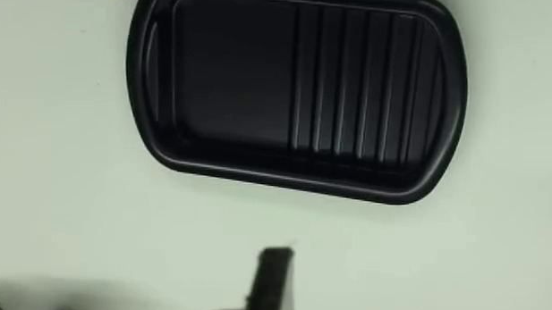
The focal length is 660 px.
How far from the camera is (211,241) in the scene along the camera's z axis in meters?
0.569

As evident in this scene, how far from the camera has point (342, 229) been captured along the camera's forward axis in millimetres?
528

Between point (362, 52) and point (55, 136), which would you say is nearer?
point (362, 52)

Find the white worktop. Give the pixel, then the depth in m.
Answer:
[524, 239], 0.483 m

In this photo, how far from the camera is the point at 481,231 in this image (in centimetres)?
49.2

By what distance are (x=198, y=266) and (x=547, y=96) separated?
321mm

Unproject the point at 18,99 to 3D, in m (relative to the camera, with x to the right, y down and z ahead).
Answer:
(-0.219, -0.047, 0.590)

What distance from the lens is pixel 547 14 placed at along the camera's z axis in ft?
1.433

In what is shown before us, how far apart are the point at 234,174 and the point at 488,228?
201 millimetres

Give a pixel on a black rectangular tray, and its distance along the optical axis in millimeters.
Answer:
[234,72], 516 millimeters

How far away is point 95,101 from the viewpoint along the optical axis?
22.32 inches

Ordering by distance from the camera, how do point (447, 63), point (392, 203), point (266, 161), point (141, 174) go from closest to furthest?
point (447, 63) → point (392, 203) → point (266, 161) → point (141, 174)

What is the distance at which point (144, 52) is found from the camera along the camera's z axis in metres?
0.515

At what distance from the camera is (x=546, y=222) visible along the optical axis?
0.474 meters

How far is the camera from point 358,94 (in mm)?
488

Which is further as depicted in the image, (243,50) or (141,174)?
(141,174)

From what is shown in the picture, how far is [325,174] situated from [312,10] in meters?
0.123

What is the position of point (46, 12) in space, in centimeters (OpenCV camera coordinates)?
(-18.4, -11.5, 55.8)

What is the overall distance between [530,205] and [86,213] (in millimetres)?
379
